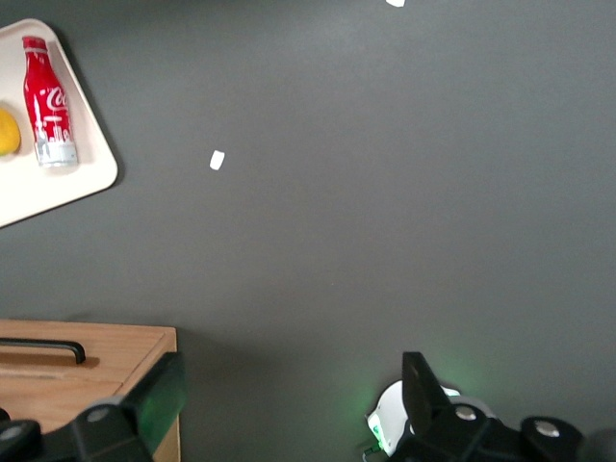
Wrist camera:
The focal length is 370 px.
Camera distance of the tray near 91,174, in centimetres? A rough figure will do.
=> 62 centimetres
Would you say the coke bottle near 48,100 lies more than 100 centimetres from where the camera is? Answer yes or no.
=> no
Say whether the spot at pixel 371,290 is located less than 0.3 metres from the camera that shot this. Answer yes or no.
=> no
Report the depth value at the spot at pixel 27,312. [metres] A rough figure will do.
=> 0.67 metres
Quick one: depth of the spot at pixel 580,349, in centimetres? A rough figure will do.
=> 73 centimetres
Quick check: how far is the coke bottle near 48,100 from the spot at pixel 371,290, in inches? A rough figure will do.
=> 24 inches
